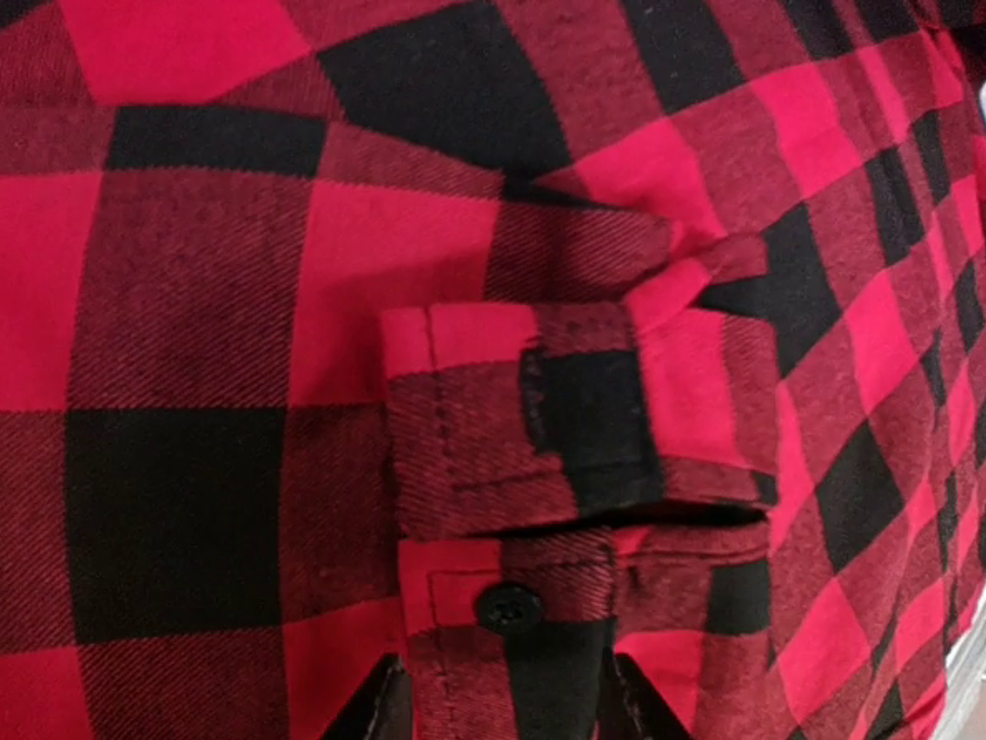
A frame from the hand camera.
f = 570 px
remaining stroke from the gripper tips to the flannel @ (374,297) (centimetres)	2.9
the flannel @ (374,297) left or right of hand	left
